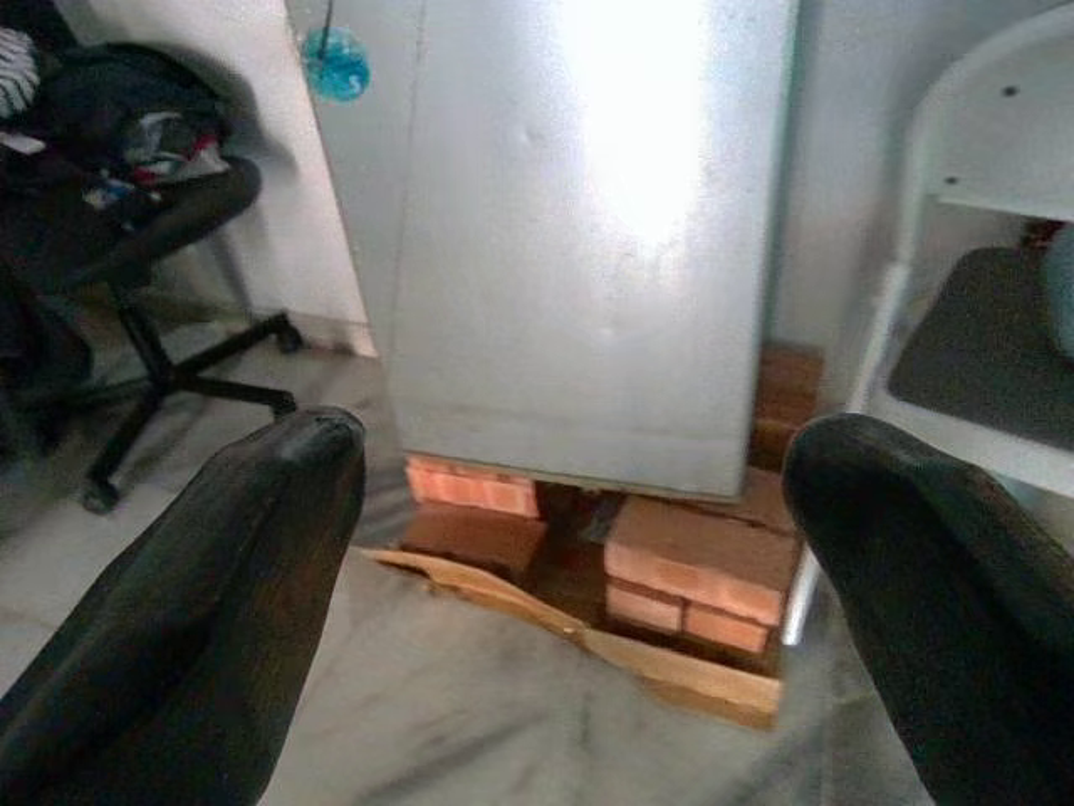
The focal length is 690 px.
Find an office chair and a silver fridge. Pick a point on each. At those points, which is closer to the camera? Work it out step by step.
Office chair: pixel (125, 217), depth ≈ 102.2 cm
Silver fridge: pixel (571, 234), depth ≈ 68.2 cm
Depths: 68.2 < 102.2
Answer: silver fridge
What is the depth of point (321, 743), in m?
0.848
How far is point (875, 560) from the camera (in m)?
0.082
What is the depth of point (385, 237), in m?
0.776
